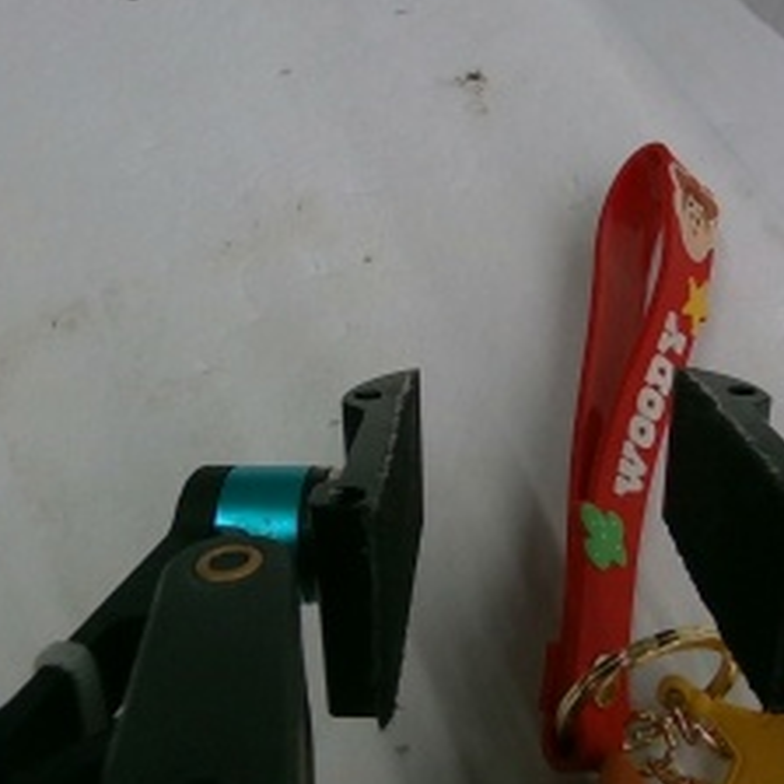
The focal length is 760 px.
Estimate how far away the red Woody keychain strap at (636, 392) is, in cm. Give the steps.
True span ≈ 10.5 cm
Edges: (592, 768), (666, 149)
Span in pixels = √((666 − 592)² + (768 − 149)²) = 623 px
Depth = focal length × true span ÷ span in pixels = 760 × 10.5 ÷ 623 = 12.8 cm
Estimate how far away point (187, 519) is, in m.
0.076
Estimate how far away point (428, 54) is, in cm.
17.5
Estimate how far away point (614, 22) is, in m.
0.177
